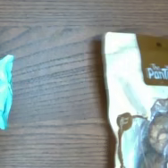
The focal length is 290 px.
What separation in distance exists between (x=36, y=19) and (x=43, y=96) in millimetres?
98

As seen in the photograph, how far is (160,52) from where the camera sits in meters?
0.406

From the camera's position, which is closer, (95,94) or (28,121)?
(28,121)

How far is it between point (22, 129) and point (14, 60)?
0.282 feet

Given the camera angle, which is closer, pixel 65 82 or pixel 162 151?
pixel 65 82

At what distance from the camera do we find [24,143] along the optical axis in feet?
1.163

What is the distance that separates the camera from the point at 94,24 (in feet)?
1.286

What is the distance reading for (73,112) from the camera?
1.238 feet

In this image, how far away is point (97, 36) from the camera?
1.289ft

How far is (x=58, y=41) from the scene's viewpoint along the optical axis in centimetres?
37.4

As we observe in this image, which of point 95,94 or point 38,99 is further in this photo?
point 95,94

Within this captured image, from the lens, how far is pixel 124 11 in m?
0.408

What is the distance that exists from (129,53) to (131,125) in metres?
0.093

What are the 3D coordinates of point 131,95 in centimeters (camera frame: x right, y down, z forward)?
(5.9, 1.4, 39.3)

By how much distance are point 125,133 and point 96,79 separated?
3.11 inches

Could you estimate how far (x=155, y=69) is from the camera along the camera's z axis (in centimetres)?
39.8

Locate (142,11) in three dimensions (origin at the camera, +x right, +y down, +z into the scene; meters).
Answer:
(0.078, -0.099, 0.417)

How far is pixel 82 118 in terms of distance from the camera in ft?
1.251

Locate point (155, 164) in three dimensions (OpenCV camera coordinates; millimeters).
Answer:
(89, 104, 405)

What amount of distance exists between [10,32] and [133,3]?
6.89 inches
